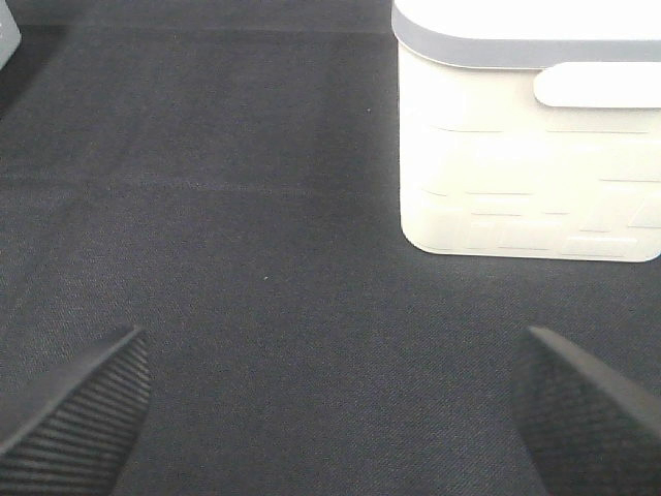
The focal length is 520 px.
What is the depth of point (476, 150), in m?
0.326
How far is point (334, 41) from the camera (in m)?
0.636
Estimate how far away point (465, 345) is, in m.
0.377
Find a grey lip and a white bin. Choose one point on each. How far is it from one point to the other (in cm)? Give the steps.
Grey lip: pixel (465, 52), depth ≈ 27.1 cm
White bin: pixel (531, 98), depth ≈ 29.1 cm
Difference in the image plane ≈ 4.6 cm
Depth difference = 29.1 − 27.1 = 2.0 cm
Distance = √(difference in the image plane² + depth difference²) = √(4.6² + 2.0²) = 5.0 cm
